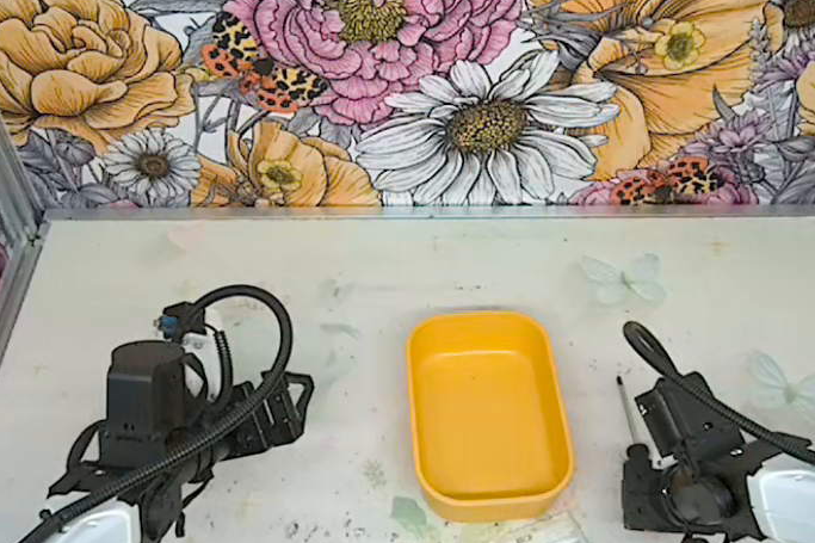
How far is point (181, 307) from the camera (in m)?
0.813
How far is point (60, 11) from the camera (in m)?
1.040
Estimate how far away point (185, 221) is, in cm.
124.6
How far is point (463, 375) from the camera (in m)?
1.058
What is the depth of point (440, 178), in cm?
124.3
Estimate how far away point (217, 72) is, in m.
1.106
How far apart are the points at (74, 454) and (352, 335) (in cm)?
45.6
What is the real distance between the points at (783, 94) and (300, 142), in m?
0.621
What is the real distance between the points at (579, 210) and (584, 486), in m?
0.455
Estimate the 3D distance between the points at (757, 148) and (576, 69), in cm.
29.1
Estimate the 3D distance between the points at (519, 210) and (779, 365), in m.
0.411
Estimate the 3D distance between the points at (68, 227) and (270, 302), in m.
0.629
